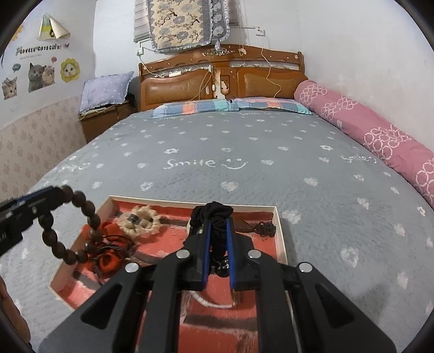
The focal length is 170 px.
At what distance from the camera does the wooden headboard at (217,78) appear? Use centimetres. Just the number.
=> 142
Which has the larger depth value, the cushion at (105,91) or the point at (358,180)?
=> cushion at (105,91)
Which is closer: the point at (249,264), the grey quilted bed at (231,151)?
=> point at (249,264)
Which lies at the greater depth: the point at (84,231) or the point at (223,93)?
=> point at (223,93)
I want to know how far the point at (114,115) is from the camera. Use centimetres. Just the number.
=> 134
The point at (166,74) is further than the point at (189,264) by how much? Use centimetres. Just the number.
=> 139
